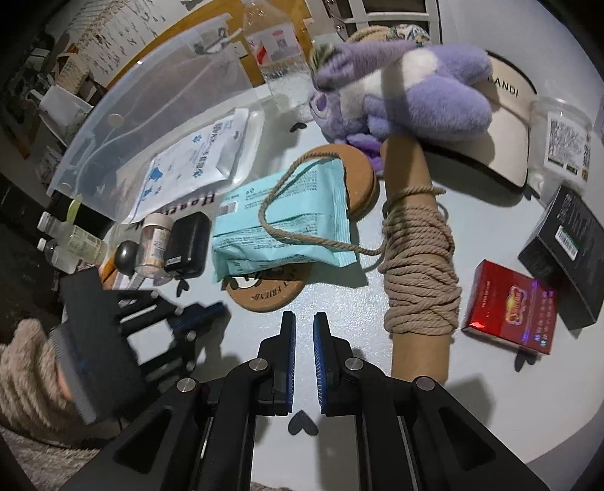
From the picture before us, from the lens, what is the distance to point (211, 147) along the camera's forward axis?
33.4 centimetres

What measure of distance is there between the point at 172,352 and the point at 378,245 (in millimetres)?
205

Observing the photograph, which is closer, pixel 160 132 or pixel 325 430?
pixel 325 430

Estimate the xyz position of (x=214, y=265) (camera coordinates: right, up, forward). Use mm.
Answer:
(-87, -5, 215)

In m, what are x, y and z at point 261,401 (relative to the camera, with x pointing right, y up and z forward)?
(-0.014, -0.045, 0.064)

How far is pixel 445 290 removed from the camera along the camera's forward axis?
0.12m

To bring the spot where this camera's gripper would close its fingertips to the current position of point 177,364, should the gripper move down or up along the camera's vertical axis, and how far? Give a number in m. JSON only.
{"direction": "down", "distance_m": 0.053}

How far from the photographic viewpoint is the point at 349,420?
0.15 meters

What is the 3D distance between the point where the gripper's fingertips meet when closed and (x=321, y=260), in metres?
0.06

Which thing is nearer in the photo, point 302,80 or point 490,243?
point 490,243

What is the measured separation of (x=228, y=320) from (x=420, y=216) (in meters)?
0.20

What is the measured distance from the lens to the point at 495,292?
5.09 inches

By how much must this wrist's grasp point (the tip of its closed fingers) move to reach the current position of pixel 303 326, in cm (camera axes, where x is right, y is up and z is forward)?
(-0.2, -2.1, 6.7)

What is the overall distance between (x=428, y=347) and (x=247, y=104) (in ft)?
1.58

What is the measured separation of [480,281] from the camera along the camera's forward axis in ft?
0.46

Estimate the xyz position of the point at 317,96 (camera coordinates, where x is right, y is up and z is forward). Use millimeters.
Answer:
(16, 189, 222)

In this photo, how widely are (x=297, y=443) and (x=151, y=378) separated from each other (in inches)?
5.28

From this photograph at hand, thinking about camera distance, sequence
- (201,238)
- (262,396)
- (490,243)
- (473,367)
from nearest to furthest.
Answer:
(262,396), (473,367), (490,243), (201,238)

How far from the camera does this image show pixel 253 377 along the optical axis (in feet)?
0.23

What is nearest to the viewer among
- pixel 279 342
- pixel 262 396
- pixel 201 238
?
pixel 262 396

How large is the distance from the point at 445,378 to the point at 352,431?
0.09 m

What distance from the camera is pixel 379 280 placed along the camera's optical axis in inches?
7.48

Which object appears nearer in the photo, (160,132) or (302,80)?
(302,80)

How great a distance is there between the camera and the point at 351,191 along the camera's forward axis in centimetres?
20.7

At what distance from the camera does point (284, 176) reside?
200 millimetres

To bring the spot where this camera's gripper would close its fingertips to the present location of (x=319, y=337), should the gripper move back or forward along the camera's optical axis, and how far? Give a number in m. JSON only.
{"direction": "back", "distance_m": 0.031}
